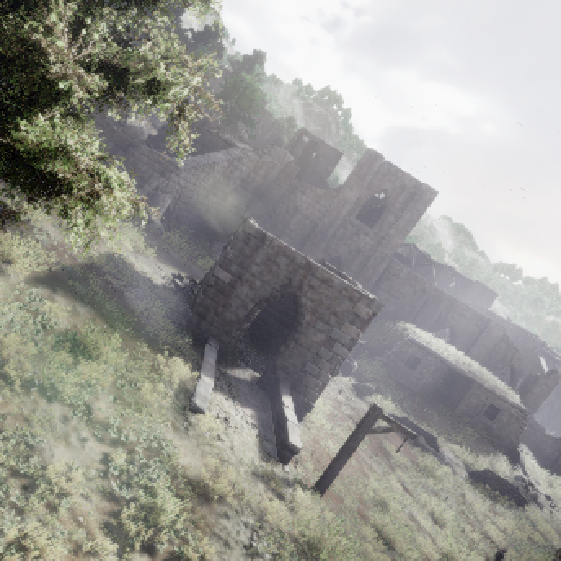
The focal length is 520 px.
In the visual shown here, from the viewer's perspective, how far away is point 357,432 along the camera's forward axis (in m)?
16.8

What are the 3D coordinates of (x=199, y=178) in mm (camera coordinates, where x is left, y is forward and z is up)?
(5439, 33867, 6829)

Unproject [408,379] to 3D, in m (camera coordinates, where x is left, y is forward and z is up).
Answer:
(-7.51, 34.42, -5.89)

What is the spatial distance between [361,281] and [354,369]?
11.8 meters

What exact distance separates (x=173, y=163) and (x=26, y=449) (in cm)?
2419

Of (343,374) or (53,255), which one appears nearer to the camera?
(53,255)

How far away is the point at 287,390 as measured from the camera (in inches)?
791

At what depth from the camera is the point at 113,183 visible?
7.84m

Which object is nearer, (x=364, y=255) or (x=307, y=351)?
(x=307, y=351)

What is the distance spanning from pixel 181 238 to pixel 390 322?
16.1 metres

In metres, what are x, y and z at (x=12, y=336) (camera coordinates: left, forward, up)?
(6.60, 12.06, -1.39)

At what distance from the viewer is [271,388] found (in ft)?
68.7

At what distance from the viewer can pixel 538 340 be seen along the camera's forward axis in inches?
2576

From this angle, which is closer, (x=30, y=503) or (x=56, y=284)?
(x=30, y=503)

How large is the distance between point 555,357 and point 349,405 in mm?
48265

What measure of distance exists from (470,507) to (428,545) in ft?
23.1

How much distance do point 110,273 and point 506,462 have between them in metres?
26.1

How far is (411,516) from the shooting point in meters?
22.0

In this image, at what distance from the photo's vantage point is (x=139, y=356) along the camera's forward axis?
14.9 meters

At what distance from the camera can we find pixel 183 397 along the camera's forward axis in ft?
48.7

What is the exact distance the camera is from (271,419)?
61.3 feet

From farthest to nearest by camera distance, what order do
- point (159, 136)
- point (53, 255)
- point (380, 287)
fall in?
point (159, 136) > point (380, 287) > point (53, 255)

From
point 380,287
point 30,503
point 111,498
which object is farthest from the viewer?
point 380,287
